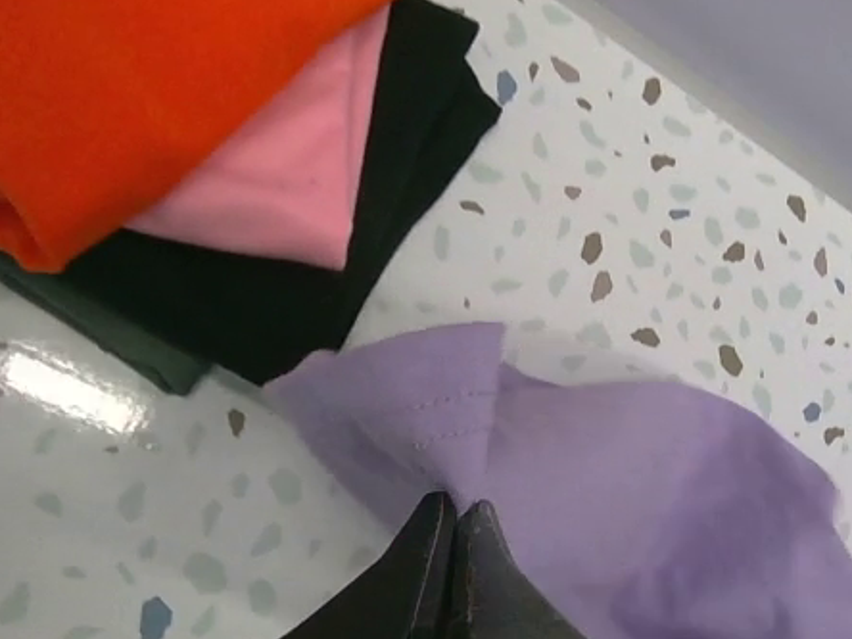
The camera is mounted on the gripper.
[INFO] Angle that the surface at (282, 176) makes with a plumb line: 79°
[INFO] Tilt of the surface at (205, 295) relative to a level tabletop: 7°
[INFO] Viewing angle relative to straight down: 23°
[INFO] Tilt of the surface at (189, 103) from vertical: 58°
